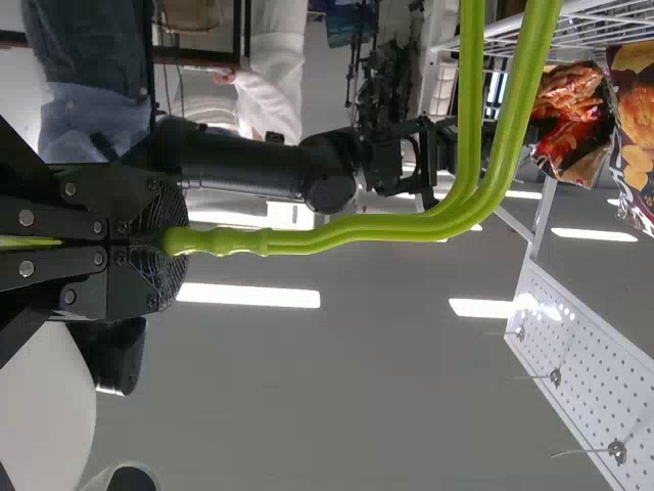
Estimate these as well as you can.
The spot at (188, 243) — depth? Answer in a sentence.
The depth is 161 millimetres.
Give the 3D distance separating the spot at (188, 243) and the spot at (321, 168). Answer in a sentence.
The distance is about 299 millimetres.
Estimate the camera's range to the spot at (321, 168). Answer in a sentence.
Its depth is about 444 millimetres.
